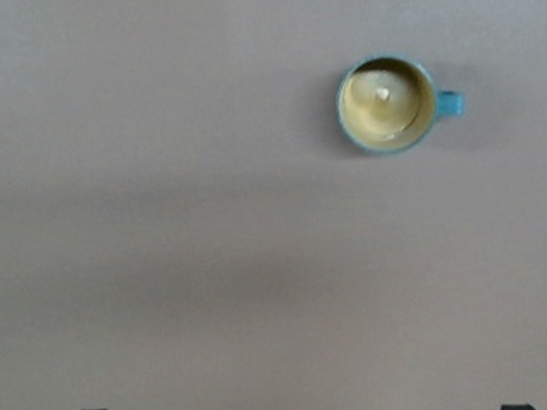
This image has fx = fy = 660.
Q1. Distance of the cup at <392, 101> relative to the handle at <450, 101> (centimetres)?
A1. 5.5 cm

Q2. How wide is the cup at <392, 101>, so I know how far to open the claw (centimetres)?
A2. 9.4 cm

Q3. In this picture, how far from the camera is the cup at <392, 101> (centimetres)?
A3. 62.8 cm

